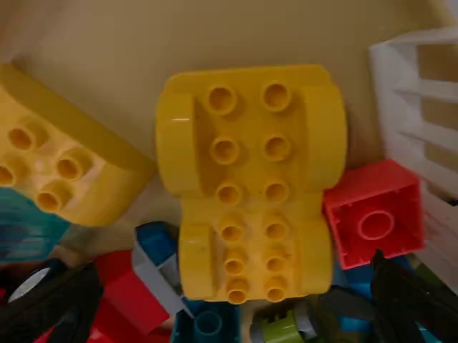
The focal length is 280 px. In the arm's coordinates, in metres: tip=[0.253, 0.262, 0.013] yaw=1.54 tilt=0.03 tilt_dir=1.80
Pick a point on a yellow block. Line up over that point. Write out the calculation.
Yellow block: pixel (65, 158)
Spot straight below the gripper: (235, 248)
Offset right in the image ≈ -0.055 m
Offset up in the image ≈ 0.038 m
Image right, in the arm's axes = (cos(yaw), sin(yaw)) = (cos(1.54), sin(1.54)) = (0.031, 1.000)
Image up, in the arm's axes = (-sin(yaw), cos(yaw)) = (-1.000, 0.031)
Move = offset right × image right + offset up × image up = -0.055 × (0.031, 1.000) + 0.038 × (-1.000, 0.031) = (-0.040, -0.054) m
Target = tip + move = (0.253, 0.262) + (-0.040, -0.054) = (0.213, 0.208) m
Distance to move = √((-0.040)² + (-0.054)²) = 0.067 m
Lined up already (within 0.02 m)? 0.067 ≥ 0.02, so no
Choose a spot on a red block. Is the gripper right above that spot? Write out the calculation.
Red block: pixel (376, 218)
Spot straight below the gripper: (235, 248)
Offset right in the image ≈ 0.055 m
Offset up in the image ≈ 0.011 m
Image right, in the arm's axes = (cos(yaw), sin(yaw)) = (cos(1.54), sin(1.54)) = (0.031, 1.000)
Image up, in the arm's axes = (-sin(yaw), cos(yaw)) = (-1.000, 0.031)
Move = offset right × image right + offset up × image up = 0.055 × (0.031, 1.000) + 0.011 × (-1.000, 0.031) = (-0.009, 0.055) m
Target = tip + move = (0.253, 0.262) + (-0.009, 0.055) = (0.244, 0.317) m
Distance to move = √((-0.009)² + 0.055²) = 0.056 m
Lined up (within 0.02 m)? 0.056 ≥ 0.02, so no
